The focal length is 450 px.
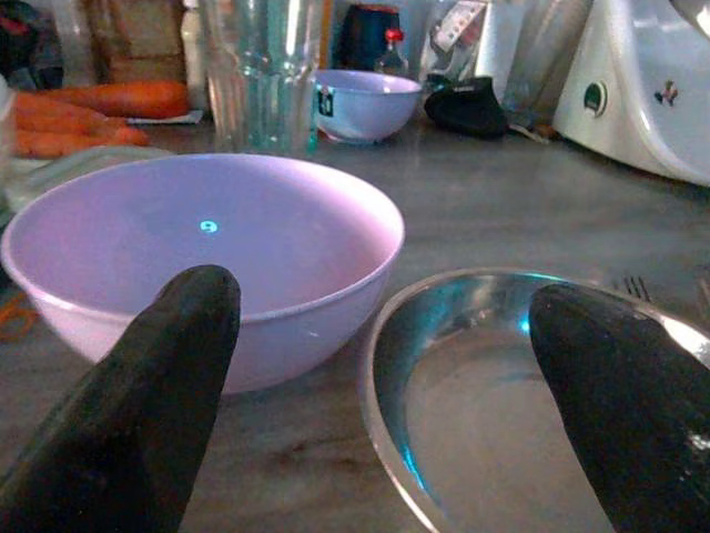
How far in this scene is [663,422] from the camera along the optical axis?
0.201 feet

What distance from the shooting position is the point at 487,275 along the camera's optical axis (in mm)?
218

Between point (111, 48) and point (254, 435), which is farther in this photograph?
point (111, 48)

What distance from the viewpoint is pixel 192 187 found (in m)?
0.228

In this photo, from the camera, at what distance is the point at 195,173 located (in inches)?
9.06

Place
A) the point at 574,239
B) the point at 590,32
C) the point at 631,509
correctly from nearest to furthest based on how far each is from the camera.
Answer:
the point at 631,509 < the point at 574,239 < the point at 590,32

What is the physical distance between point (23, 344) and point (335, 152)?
0.333 metres

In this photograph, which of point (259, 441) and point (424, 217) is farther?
point (424, 217)

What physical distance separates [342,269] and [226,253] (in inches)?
2.35

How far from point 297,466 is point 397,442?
1.44 inches

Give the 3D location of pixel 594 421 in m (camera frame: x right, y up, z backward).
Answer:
(0.040, -0.027, -0.077)

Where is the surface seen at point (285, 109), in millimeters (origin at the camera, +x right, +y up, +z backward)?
(-53, 113, -326)

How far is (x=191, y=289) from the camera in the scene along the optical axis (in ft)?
0.275

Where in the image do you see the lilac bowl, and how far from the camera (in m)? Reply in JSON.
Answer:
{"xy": [211, 238], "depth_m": 0.222}

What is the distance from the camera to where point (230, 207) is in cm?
23.0

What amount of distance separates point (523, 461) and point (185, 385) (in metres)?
0.135

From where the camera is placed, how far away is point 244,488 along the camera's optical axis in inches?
5.94

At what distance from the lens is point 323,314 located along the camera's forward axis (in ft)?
0.475
